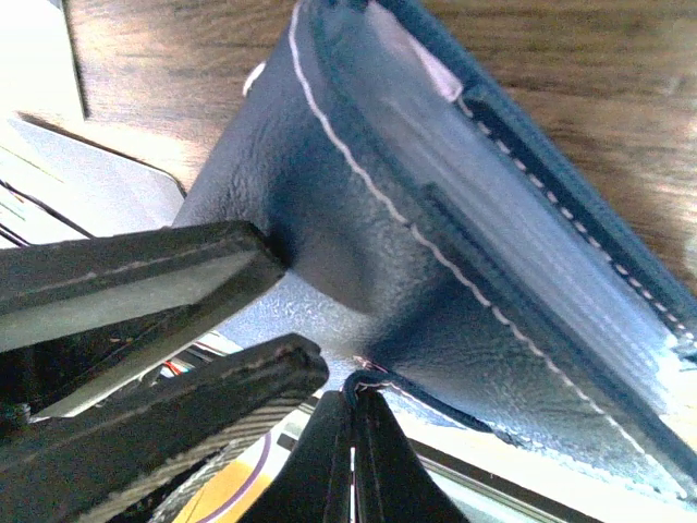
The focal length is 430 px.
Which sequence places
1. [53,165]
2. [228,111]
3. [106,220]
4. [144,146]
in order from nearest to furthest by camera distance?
[228,111] < [144,146] < [53,165] < [106,220]

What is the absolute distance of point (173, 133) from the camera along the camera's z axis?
0.273ft

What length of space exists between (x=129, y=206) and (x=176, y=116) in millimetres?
63

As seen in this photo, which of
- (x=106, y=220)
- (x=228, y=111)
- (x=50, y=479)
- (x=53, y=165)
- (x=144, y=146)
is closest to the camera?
(x=50, y=479)

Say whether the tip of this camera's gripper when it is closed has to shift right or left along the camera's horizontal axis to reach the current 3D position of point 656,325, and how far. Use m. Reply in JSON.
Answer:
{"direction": "right", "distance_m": 0.039}

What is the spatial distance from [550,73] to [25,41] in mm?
90

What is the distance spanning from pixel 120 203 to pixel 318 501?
112 millimetres

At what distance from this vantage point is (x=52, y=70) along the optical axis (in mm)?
82

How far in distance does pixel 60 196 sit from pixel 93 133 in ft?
0.235

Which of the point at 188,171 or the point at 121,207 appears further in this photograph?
the point at 121,207

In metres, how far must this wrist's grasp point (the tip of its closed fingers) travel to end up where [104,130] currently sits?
0.086

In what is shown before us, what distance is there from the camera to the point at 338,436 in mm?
70

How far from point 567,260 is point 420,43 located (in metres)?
0.030

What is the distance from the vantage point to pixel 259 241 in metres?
0.061

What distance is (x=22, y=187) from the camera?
0.550 feet

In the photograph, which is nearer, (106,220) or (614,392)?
(614,392)

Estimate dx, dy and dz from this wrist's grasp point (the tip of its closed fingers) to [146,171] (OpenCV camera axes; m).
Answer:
(-0.050, -0.056, 0.007)

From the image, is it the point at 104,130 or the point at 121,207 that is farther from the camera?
the point at 121,207

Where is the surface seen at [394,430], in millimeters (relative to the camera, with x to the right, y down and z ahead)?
(8, 29, 72)

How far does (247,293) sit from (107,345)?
1.09 inches

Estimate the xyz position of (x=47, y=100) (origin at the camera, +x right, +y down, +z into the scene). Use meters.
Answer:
(-0.068, -0.036, 0.095)

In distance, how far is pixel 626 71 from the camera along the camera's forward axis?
38 mm

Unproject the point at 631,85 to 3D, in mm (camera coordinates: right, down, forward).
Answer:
(27, -16, 39)

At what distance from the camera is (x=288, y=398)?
0.178ft

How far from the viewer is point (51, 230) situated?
0.653 ft

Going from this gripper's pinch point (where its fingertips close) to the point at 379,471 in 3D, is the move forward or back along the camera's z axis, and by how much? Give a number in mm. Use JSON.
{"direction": "back", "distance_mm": 33}

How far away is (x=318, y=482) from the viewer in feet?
0.191
